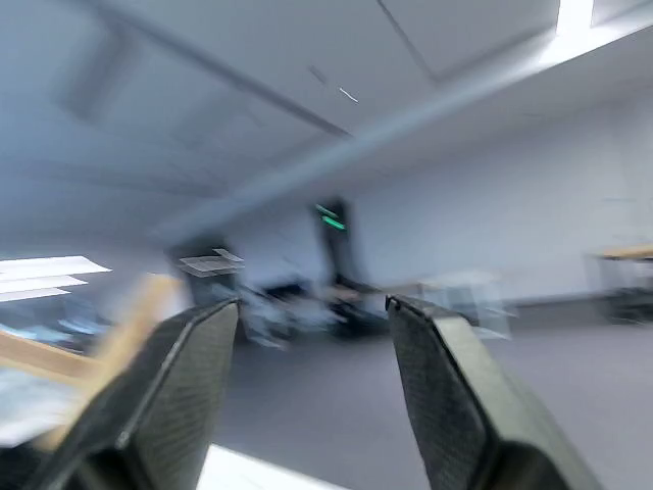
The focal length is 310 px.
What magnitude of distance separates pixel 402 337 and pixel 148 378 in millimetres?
61

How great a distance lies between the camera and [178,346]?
0.215 ft

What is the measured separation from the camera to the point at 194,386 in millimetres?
69

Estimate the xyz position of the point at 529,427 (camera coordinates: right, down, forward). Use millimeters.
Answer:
(34, 26, 51)

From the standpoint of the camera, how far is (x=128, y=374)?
0.062 m

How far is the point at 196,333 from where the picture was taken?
0.071m

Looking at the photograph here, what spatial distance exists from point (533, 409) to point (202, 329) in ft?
0.229

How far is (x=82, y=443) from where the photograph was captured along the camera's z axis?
0.160 ft

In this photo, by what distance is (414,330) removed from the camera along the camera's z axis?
0.251 ft

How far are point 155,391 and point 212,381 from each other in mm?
23

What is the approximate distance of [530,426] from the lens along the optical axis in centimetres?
5.2

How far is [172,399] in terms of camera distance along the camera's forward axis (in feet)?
0.201

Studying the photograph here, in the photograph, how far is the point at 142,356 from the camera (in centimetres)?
6.6

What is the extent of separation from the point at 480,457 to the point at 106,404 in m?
0.065

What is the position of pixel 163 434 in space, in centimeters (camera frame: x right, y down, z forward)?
(-3.0, 3.1, 5.8)

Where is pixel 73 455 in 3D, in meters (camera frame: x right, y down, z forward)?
(-0.038, 0.029, 0.047)
